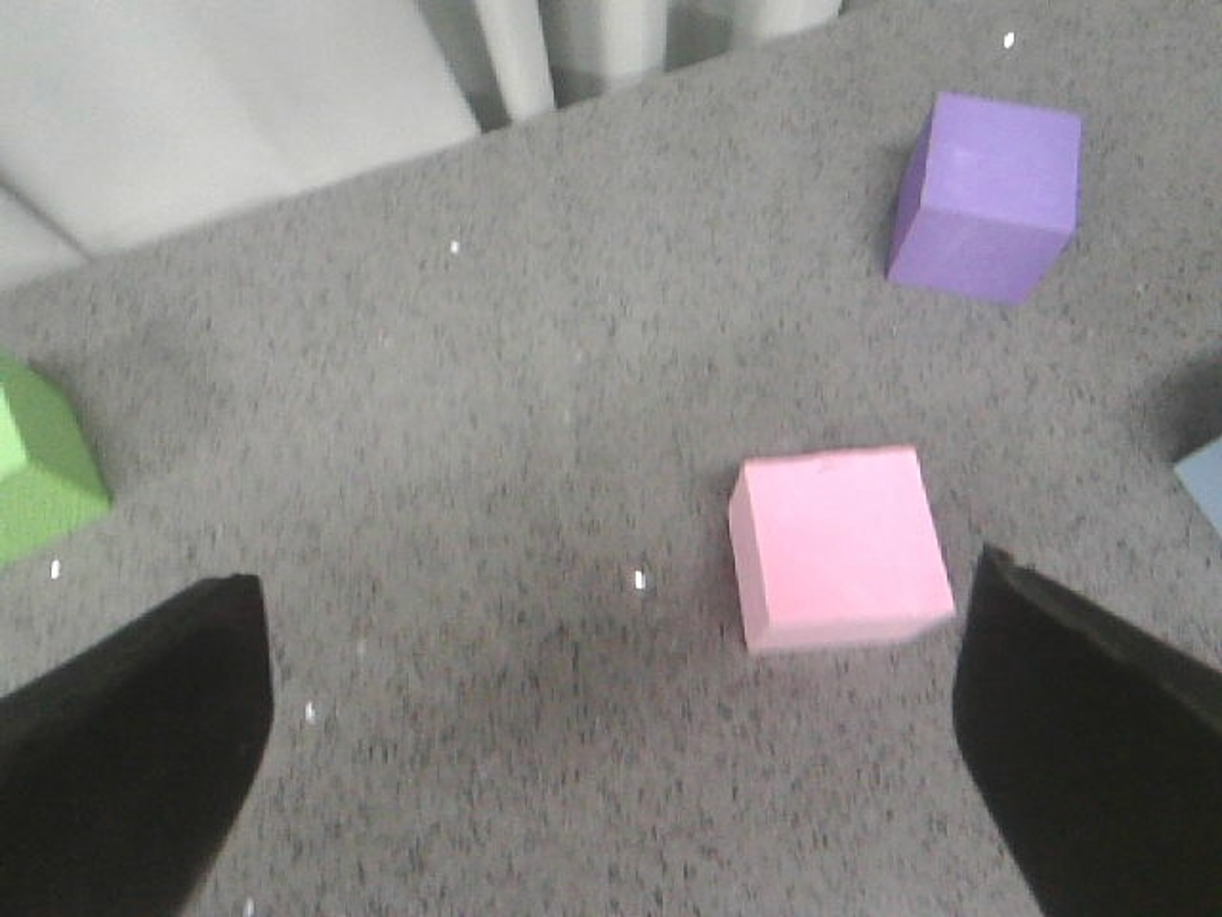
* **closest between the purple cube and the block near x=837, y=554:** the block
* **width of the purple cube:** 69mm
